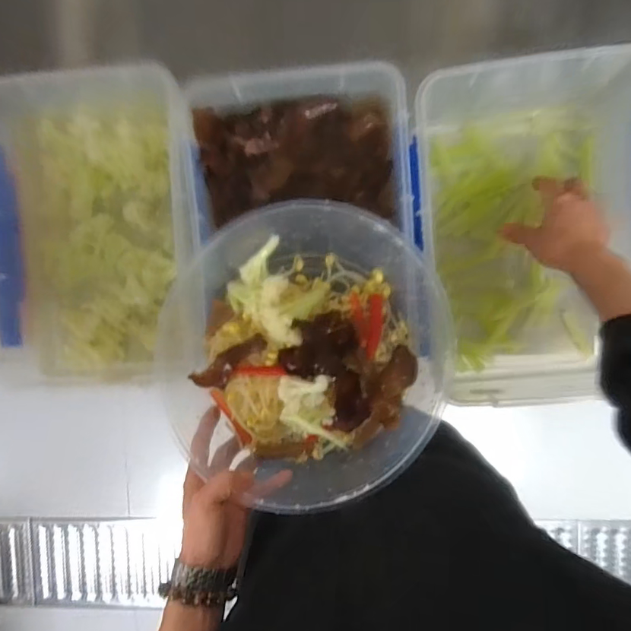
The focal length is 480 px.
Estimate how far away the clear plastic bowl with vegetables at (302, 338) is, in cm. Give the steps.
Opposite edges: (298, 201), (298, 514)
Real size ~ 32.8 cm
Size in pixels = 514 - 201 = 313 px
Depth = focal length * real size / size in pixels = 480 * 32.8 / 313 = 50.3 cm
